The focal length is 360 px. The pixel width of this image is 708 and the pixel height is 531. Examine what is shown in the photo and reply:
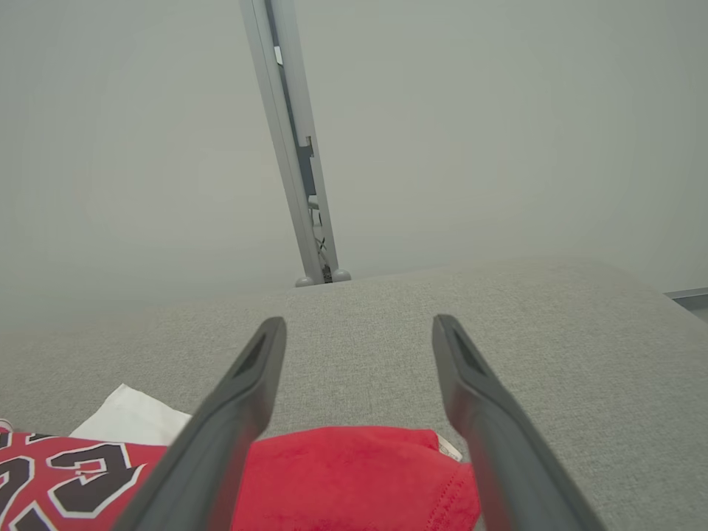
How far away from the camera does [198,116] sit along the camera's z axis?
609 mm

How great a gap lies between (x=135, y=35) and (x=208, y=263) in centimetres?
37.8

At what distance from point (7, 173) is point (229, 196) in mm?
378

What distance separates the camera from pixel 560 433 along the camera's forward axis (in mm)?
213

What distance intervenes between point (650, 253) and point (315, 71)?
750 mm

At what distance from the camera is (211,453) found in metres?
0.061

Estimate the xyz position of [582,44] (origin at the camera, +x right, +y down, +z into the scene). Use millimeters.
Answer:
(362, -350, 588)

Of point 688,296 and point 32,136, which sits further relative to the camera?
point 688,296

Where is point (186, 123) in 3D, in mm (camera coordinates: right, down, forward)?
(-275, -232, 613)

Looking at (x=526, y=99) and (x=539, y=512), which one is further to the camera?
(x=526, y=99)

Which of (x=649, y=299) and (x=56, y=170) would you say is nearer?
(x=649, y=299)

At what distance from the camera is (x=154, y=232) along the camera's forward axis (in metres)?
0.683

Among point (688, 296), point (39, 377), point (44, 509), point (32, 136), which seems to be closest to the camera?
point (44, 509)

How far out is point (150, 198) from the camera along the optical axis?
657 mm

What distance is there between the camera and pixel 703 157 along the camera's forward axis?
0.663 m

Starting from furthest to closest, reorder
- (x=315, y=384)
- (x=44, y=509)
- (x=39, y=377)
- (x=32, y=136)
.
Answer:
(x=32, y=136), (x=39, y=377), (x=315, y=384), (x=44, y=509)

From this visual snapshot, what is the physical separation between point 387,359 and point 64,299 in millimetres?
762

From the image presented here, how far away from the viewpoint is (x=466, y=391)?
0.250 feet

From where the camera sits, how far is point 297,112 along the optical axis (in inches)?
24.55

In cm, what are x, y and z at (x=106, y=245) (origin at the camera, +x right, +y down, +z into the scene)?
(-46.9, -3.8, 68.7)

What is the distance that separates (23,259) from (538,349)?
887 mm

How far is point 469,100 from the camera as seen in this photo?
62.0 centimetres

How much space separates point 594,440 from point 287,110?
606mm
